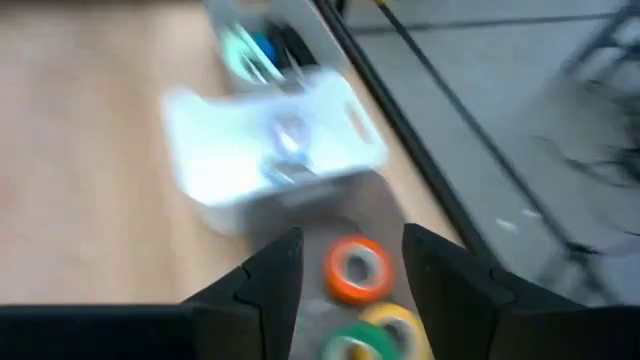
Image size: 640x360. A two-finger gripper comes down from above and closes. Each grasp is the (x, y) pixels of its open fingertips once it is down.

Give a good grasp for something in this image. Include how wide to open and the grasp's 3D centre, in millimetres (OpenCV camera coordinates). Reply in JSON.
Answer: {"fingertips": [[165, 188], [214, 183]], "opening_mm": 44, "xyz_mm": [-123, 4, 302]}

